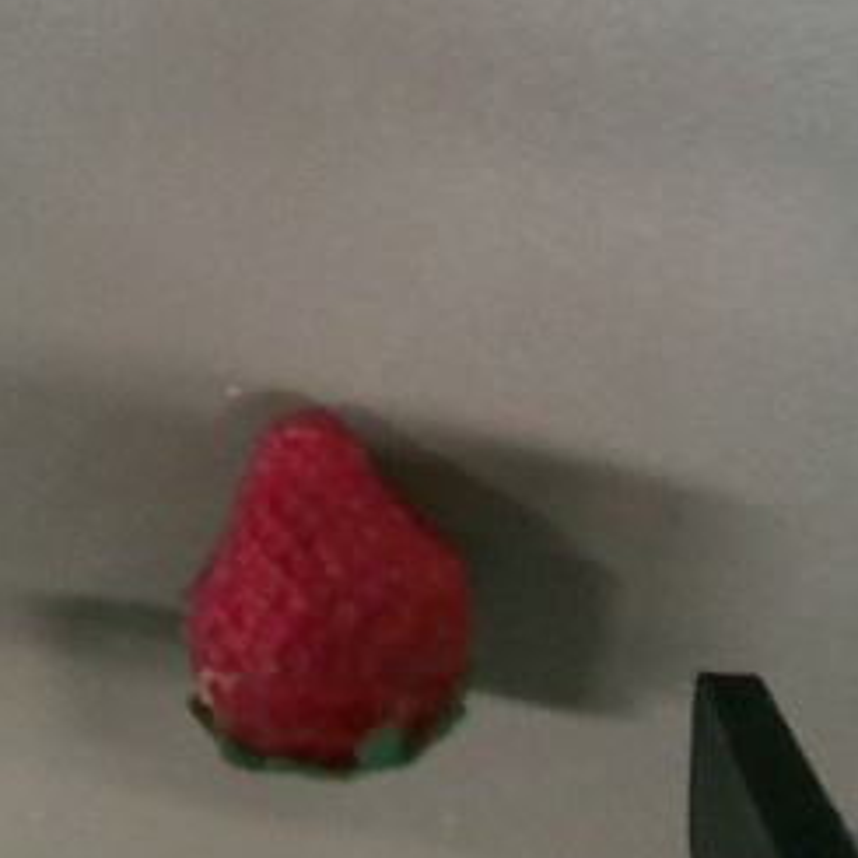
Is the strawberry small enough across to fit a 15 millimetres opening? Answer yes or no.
no
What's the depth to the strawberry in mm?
It's about 138 millimetres away.
